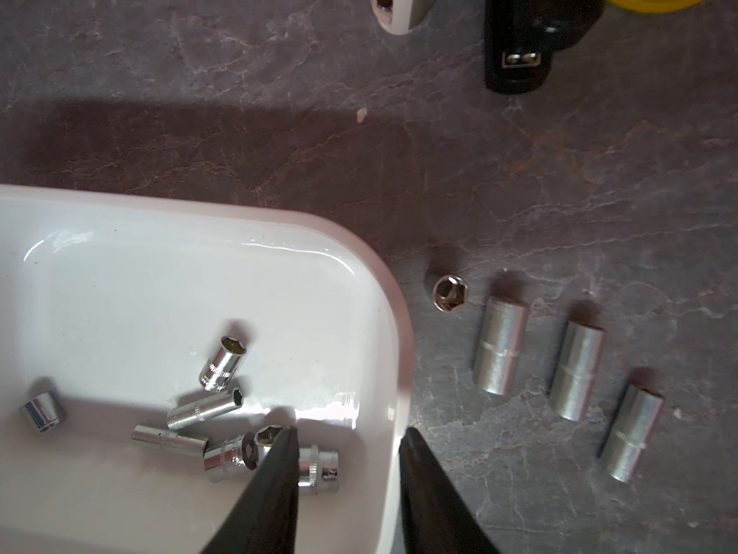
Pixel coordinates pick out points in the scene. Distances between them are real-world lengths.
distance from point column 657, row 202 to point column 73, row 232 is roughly 32.3 cm
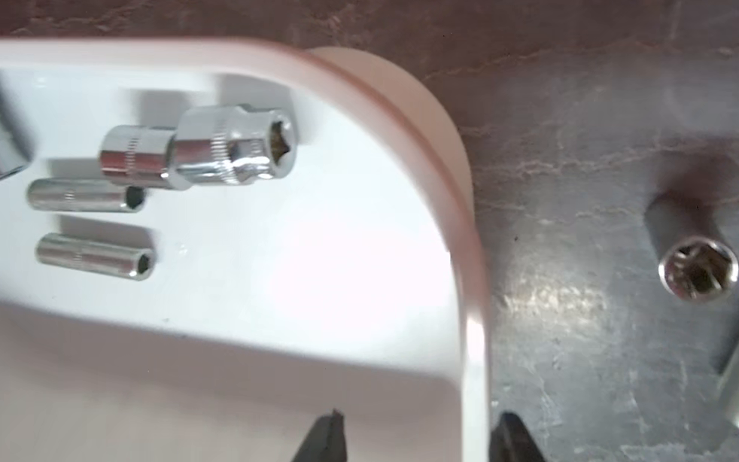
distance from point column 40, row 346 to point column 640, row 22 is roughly 26.5 cm
